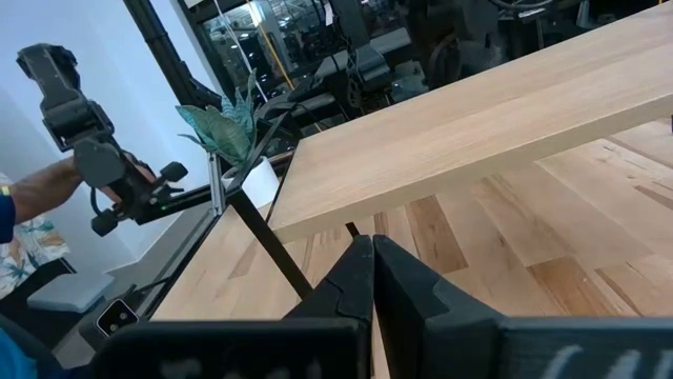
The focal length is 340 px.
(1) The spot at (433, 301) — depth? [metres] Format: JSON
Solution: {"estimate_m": 0.064}
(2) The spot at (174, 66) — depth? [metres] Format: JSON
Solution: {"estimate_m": 0.675}
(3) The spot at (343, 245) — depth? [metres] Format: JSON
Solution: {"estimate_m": 0.434}
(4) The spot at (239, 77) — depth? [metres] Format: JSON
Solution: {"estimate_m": 3.584}
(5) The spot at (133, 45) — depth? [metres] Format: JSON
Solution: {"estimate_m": 2.979}
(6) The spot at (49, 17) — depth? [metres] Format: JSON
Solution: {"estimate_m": 2.384}
